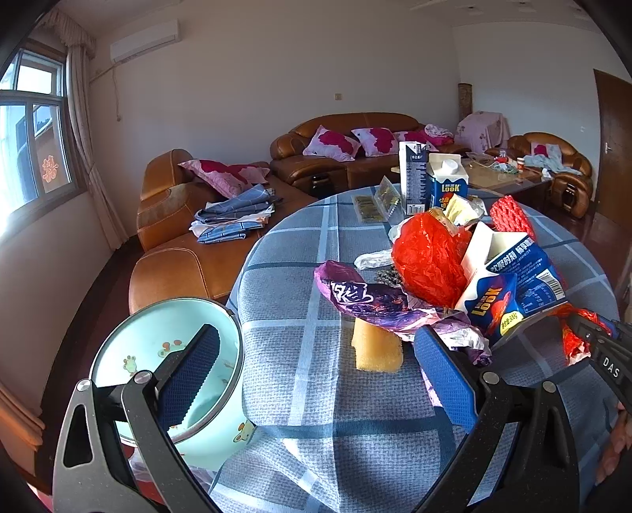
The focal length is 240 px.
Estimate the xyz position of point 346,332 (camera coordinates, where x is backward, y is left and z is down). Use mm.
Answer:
(-201, -25, 63)

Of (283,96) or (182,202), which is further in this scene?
(283,96)

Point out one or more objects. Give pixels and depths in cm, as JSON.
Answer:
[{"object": "brown leather sofa", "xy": [360, 160], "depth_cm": 209.5}]

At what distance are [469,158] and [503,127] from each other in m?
2.202

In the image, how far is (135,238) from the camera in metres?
2.165

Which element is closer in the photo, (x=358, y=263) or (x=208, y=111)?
(x=358, y=263)

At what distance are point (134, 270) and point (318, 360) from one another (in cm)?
104.9

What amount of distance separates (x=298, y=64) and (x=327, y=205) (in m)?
2.667

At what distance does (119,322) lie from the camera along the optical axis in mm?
1157

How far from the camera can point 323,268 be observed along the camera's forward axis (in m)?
0.176

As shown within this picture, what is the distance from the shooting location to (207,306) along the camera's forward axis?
28.8 cm

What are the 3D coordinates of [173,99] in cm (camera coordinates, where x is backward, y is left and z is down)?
(-178.6, 147.4, -164.7)

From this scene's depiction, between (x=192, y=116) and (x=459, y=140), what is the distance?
3.628 meters

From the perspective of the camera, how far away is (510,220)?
0.550ft

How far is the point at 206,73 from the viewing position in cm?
179.5

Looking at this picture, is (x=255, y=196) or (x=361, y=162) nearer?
(x=255, y=196)

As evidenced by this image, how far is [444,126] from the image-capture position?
315.0cm

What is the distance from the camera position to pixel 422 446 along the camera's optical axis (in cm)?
10.6
